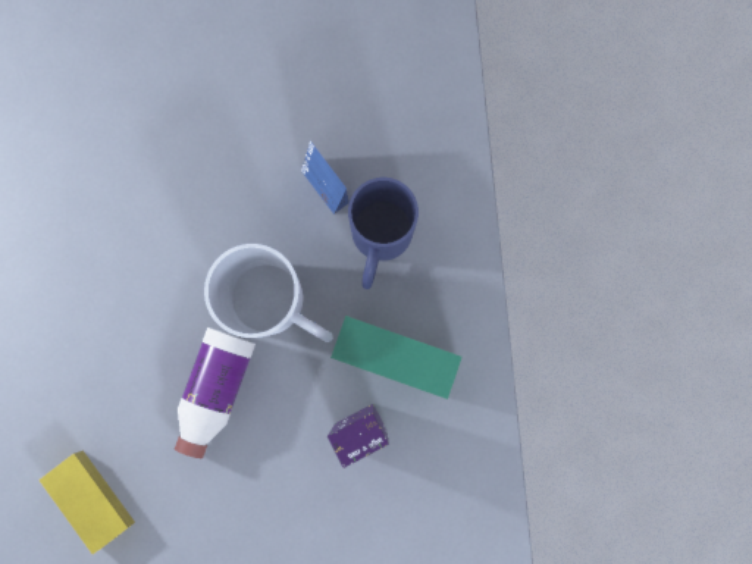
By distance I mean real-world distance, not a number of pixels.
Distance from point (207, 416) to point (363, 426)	7.0 inches
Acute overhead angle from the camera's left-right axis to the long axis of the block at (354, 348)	19 degrees
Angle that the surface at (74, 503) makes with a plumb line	90 degrees
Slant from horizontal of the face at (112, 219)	0 degrees
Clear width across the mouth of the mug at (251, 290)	3.1 inches
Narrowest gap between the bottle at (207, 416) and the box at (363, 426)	4.0 inches
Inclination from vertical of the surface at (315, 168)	15 degrees
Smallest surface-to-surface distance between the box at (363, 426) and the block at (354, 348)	1.2 inches
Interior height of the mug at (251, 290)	3.9 inches
